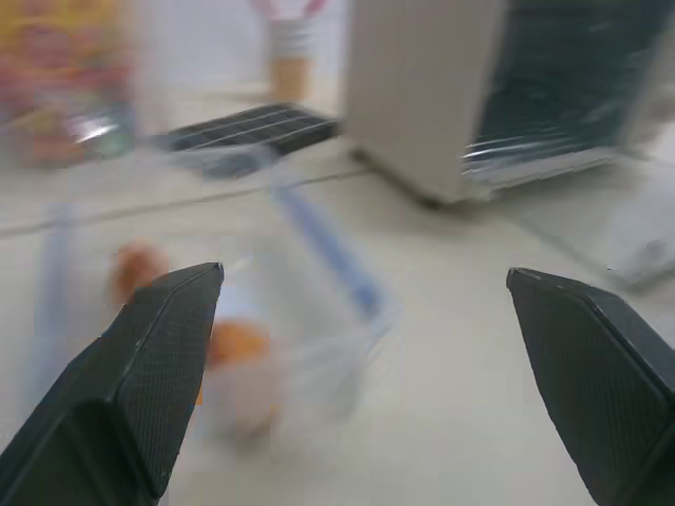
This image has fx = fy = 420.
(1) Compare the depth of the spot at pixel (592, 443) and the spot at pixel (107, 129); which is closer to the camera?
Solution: the spot at pixel (592, 443)
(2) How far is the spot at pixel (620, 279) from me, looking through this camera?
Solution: 27.5 centimeters
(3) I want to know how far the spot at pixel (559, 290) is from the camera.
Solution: 8.1 centimeters
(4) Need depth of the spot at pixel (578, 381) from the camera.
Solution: 7.3 centimeters
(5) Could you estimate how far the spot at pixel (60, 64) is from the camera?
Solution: 36.8 centimeters
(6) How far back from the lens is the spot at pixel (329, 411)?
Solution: 17.2 centimeters
